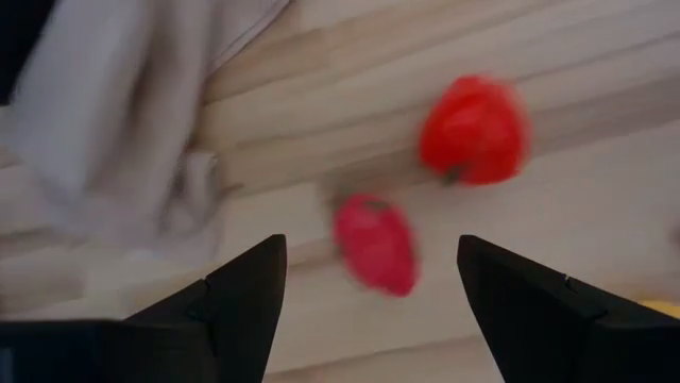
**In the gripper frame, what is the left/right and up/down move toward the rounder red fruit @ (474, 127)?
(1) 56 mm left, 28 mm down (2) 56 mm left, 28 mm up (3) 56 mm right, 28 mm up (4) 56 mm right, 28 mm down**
(3)

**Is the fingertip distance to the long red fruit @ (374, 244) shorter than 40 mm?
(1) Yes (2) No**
(2)

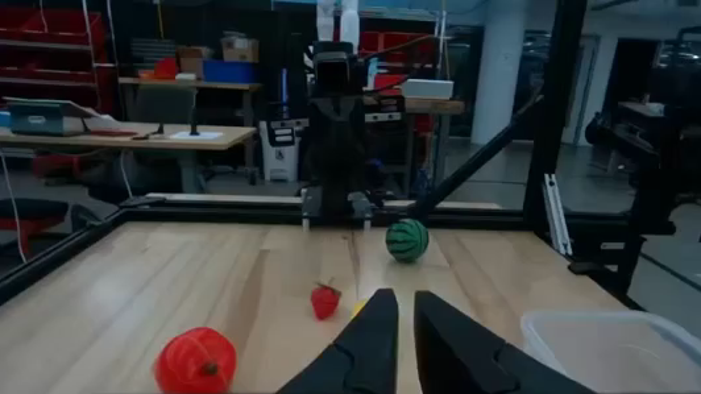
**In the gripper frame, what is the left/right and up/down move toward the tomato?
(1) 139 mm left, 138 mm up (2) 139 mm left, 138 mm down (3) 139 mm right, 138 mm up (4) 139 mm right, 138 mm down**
(2)

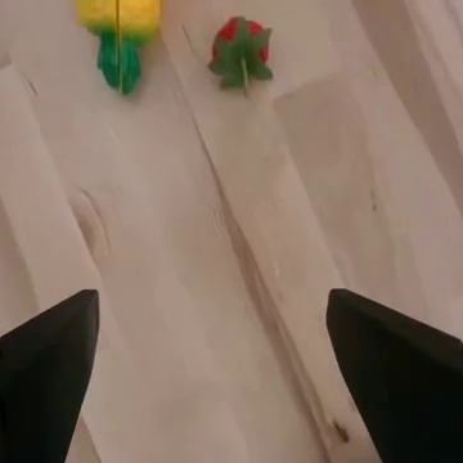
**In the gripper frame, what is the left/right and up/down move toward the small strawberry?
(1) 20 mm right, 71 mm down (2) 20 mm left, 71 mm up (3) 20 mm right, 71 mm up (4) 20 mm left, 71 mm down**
(3)

